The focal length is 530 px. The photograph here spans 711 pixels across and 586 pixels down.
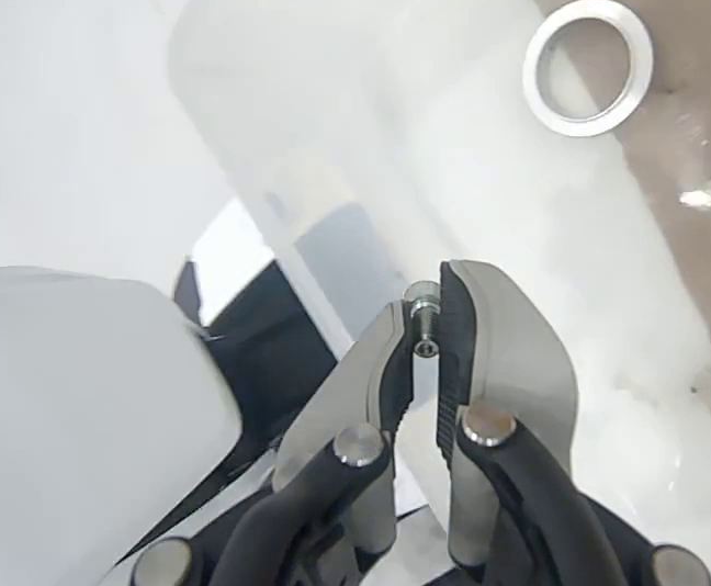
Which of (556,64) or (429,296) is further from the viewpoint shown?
(556,64)

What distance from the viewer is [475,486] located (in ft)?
0.282

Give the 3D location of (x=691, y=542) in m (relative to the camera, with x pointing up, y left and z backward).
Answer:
(-0.114, -0.156, -0.220)

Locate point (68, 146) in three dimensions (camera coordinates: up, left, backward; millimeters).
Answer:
(440, 836, -1625)

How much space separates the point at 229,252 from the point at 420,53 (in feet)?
2.383

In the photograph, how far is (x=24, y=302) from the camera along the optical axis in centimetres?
30.5

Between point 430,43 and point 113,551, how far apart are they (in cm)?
31.0

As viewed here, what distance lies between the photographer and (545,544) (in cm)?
6.8

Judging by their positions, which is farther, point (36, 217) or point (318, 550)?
point (36, 217)

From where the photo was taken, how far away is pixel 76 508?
10.92 inches

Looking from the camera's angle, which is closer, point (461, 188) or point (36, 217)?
point (461, 188)

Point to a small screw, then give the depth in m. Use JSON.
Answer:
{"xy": [419, 303], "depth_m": 0.125}

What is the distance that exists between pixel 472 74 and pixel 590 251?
0.095m

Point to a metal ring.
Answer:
(588, 66)

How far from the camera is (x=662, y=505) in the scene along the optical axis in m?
0.225

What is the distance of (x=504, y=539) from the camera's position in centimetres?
8.2

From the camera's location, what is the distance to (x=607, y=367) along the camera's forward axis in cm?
22.4

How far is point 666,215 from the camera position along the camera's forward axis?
0.644 feet

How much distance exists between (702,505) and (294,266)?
20.4cm
